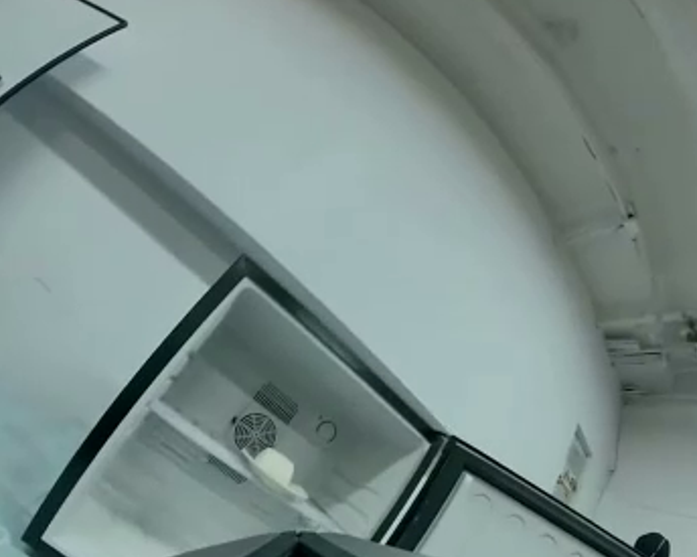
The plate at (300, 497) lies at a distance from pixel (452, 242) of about 112.9 centimetres.
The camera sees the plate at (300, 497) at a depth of 35.6 centimetres.
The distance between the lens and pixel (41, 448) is 35.3 centimetres.
